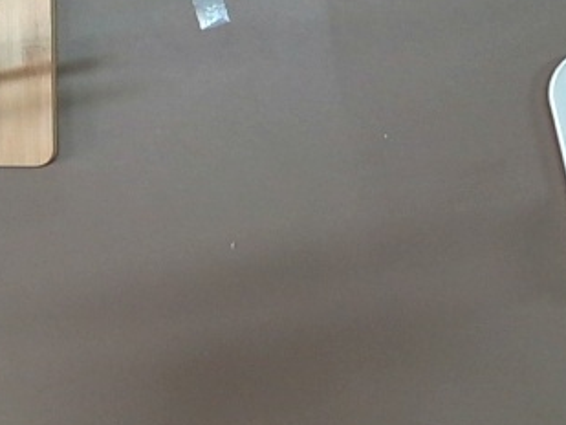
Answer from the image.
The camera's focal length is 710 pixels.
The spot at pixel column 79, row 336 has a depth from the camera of 586 millimeters.
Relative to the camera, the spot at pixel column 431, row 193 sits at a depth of 586 millimeters.
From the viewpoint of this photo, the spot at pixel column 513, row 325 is 602 millimeters away.
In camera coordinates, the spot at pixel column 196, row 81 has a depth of 565 millimeters.
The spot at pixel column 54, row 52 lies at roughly 550 millimeters from the camera.
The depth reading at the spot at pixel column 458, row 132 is 581 millimeters.
